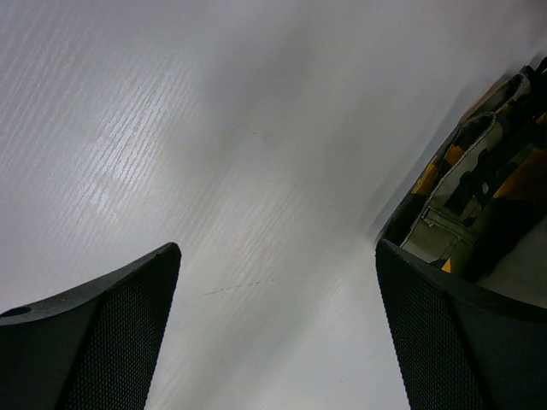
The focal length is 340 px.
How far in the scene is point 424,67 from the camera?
244mm

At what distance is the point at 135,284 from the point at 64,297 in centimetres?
2.1

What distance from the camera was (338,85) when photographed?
0.235m

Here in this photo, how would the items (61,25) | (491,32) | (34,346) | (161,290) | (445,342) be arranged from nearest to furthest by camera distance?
(34,346) → (445,342) → (161,290) → (61,25) → (491,32)

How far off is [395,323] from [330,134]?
0.154 m

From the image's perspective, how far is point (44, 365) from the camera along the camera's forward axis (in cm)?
6.4

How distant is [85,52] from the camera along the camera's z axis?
0.652ft

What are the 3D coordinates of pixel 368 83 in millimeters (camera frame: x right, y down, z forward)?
(65, -88, 239)

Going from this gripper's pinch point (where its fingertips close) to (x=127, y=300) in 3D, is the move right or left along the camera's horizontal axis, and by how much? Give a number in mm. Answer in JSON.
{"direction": "left", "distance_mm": 43}

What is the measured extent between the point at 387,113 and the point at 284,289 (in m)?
0.159

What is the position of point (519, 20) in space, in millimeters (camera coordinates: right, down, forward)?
(181, -139, 249)

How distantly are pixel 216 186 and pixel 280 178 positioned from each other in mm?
47

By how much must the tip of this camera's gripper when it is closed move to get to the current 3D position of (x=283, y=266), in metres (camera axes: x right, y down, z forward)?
(0.006, 0.029, 0.119)

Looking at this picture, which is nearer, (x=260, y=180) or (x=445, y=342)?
(x=445, y=342)

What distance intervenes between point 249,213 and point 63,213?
125 millimetres

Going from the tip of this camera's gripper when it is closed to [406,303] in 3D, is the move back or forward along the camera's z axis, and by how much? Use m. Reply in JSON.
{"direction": "back", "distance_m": 0.036}

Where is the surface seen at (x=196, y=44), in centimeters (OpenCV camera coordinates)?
(-5.2, -10.2, 20.9)

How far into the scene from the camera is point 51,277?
0.233 meters

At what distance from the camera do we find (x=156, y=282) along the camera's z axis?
12.1 centimetres

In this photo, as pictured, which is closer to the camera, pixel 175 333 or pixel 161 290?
pixel 161 290

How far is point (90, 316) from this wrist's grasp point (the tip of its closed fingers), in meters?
0.083

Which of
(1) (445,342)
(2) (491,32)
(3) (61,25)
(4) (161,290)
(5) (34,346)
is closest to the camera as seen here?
(5) (34,346)

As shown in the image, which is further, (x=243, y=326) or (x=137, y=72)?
(x=243, y=326)

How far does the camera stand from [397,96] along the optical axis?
246mm

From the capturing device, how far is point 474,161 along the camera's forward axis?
9.32 inches

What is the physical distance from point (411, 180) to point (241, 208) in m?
0.138

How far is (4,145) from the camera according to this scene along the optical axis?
0.671 feet
